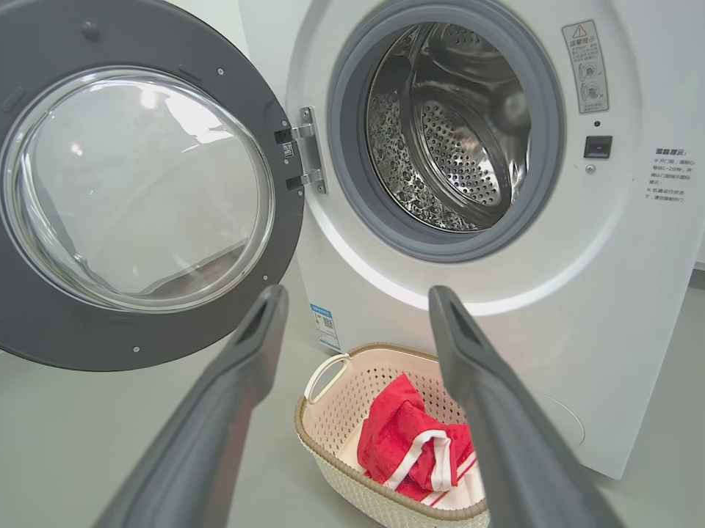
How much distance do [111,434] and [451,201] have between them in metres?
0.819

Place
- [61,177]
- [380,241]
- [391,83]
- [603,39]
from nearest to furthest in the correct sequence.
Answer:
1. [603,39]
2. [61,177]
3. [391,83]
4. [380,241]

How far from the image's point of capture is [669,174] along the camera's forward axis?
319 mm

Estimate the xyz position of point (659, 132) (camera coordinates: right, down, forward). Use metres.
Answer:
(0.264, -0.114, 0.313)

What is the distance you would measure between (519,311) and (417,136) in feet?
0.963

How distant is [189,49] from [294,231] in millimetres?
281

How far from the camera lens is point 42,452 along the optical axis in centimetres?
69.1

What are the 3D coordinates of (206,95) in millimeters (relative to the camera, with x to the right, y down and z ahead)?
(-190, -220, 478)

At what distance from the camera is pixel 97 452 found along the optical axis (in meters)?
0.679

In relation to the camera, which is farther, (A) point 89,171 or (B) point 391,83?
(B) point 391,83

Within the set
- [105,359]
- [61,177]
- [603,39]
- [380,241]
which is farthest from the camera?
[380,241]

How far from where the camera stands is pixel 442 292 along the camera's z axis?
107mm

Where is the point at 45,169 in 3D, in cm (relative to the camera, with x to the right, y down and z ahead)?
(-31.7, -9.8, 36.1)

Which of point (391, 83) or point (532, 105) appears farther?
point (391, 83)

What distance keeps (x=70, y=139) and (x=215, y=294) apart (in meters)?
0.243

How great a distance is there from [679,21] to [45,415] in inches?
48.77

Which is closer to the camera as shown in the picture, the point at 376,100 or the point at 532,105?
the point at 532,105

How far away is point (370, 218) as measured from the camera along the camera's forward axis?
60.2 centimetres

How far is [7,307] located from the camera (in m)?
0.364

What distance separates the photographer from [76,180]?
1.242 ft

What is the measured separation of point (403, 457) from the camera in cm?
48.7

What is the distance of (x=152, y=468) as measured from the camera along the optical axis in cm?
5.8

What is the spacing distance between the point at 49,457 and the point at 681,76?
1116mm
